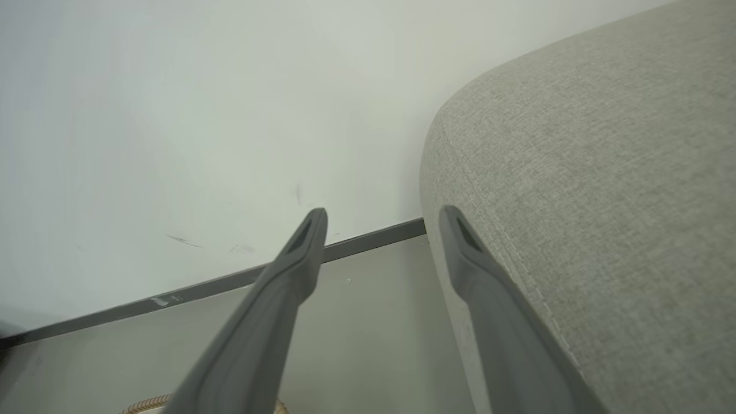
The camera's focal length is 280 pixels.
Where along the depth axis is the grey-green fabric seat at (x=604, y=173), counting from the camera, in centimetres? 12.6 cm.
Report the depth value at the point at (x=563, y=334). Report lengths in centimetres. 10.6 cm.
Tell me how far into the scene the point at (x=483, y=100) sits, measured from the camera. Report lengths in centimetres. 22.0 cm.
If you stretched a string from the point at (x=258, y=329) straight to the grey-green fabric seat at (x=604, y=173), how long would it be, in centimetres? 15.1 cm.
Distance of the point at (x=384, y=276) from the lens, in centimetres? 54.8 cm.
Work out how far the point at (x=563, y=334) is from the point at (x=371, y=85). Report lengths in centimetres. 34.6 cm.
